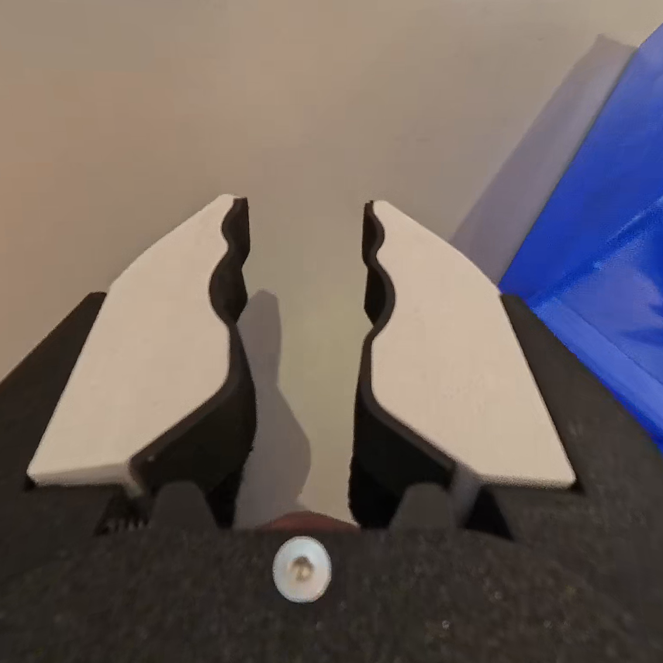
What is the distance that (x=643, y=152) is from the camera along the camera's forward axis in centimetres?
15.4

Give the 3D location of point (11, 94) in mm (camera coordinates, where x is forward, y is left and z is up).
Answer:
(166, 128, 95)

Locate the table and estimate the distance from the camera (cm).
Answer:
[51,106], 17.1 cm

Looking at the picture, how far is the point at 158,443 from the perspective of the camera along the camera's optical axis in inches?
2.66

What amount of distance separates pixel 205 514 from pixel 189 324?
0.034 m

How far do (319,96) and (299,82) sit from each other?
0.012 m

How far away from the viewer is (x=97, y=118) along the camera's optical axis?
176 millimetres

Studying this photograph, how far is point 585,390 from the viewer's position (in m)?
0.079

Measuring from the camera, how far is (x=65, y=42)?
0.583ft

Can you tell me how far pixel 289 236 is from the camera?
0.192 metres

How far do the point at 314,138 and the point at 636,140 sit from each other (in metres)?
0.128

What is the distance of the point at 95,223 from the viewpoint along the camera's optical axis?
0.551ft

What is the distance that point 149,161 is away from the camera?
0.179 m

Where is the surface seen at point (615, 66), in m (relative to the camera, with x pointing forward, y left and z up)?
(0.293, -0.187, 0.177)

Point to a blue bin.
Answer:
[658, 228]
